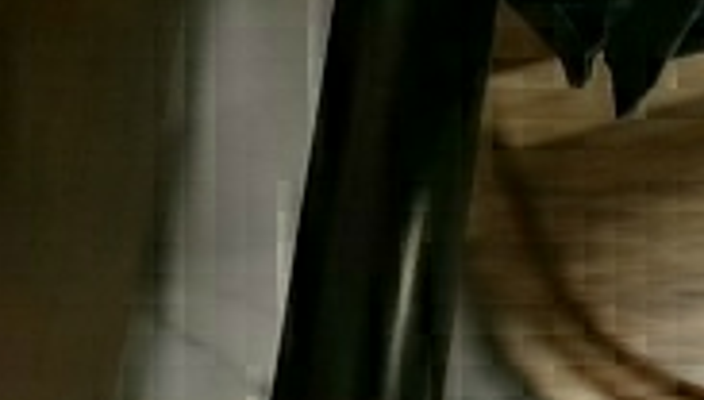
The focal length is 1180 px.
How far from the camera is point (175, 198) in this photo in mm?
238

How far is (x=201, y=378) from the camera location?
22.9 cm

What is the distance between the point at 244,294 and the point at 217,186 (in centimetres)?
2.3

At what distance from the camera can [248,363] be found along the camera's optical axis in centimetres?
22.8

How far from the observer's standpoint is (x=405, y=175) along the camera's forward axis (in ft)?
0.417

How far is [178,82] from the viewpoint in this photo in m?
0.244

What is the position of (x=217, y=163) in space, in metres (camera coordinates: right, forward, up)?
(-0.027, 0.239, 0.007)

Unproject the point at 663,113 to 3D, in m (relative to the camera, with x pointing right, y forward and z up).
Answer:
(0.057, 0.217, 0.016)

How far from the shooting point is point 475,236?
8.44 inches

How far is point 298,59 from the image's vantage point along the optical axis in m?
0.242

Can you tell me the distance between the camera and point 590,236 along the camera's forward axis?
21.3 centimetres

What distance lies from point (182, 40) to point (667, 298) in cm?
11.0

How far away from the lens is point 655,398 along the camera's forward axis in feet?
0.672

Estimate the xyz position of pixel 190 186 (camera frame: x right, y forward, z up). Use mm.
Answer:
(-32, 238, 3)

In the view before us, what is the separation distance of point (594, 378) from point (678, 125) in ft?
0.161
